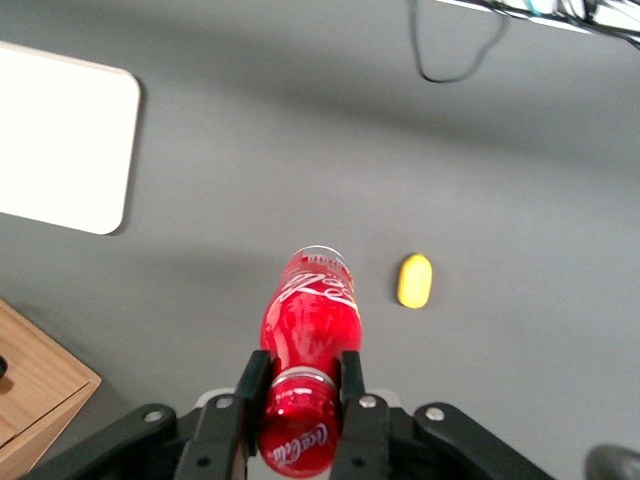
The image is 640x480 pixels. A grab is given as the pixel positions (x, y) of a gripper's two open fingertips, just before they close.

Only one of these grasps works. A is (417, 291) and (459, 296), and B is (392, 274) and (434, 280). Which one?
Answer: B

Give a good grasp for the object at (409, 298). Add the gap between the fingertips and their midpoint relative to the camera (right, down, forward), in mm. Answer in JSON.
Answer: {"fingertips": [[392, 275], [433, 281]], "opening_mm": 67, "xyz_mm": [144, 62, 629]}

